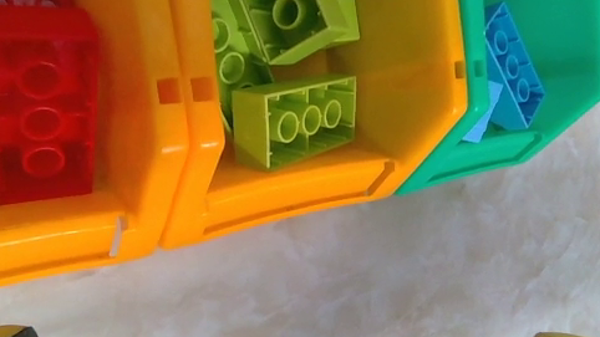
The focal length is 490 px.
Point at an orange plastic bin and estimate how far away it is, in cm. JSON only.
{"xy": [406, 60], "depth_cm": 21.4}
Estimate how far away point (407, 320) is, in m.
0.302
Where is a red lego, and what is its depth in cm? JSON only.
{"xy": [35, 52], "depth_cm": 13.9}
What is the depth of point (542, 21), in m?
0.281
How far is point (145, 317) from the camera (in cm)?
21.4
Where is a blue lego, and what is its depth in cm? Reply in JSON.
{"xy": [512, 69], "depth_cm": 27.2}
